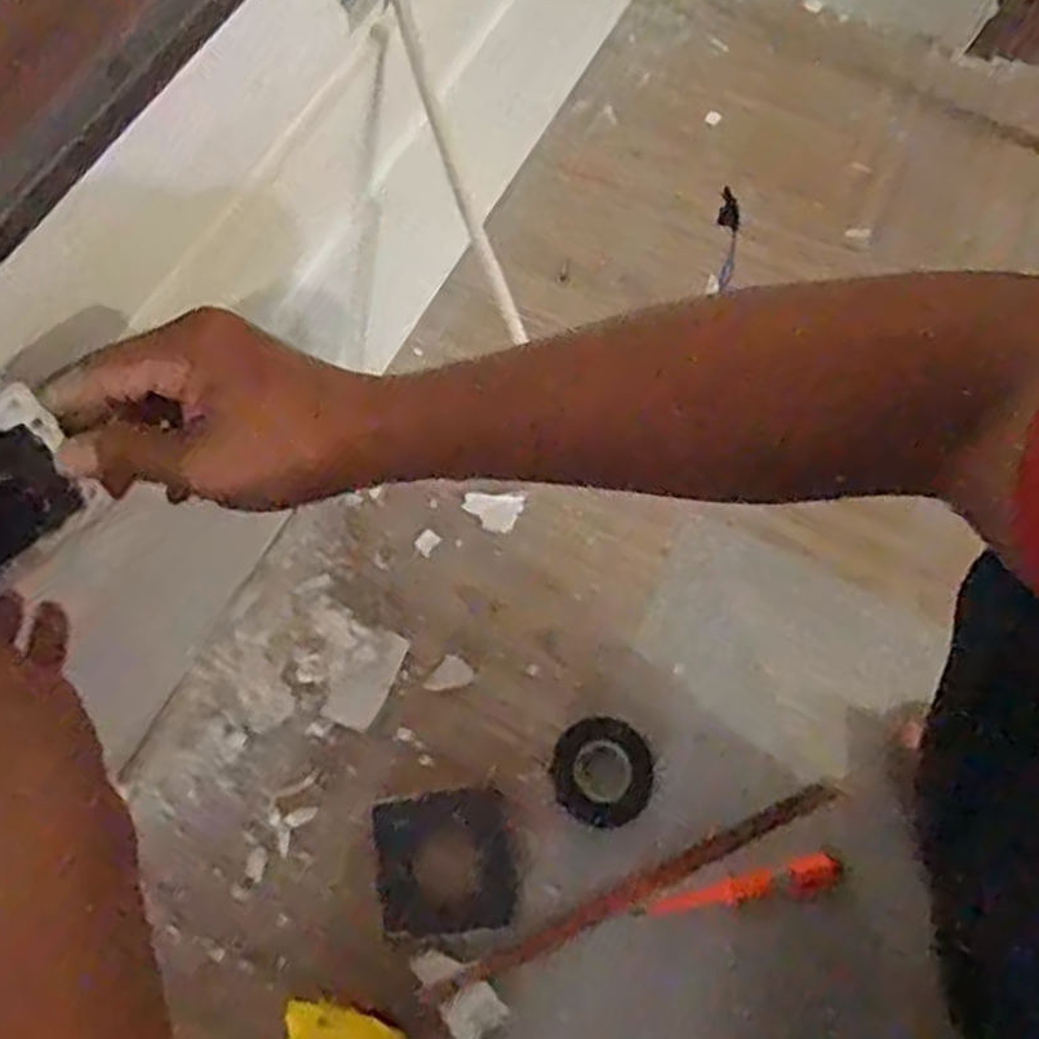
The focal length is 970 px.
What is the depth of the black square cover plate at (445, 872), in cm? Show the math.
Edge pixels: (443, 790), (443, 938)
Actual size ≈ 9.8 cm
Size in pixels = 938 - 790 = 148 px
Depth = focal length · actual size / size in pixels = 970 · 9.8 / 148 = 64.2 cm
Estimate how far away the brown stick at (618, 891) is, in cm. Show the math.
Edge pixels: (426, 1003), (837, 784)
Actual size ≈ 29.9 cm
Size in pixels = √((837 - 426)² + (1003 - 784)²) = 466 px
Depth = focal length · actual size / size in pixels = 970 · 29.9 / 466 = 62.2 cm
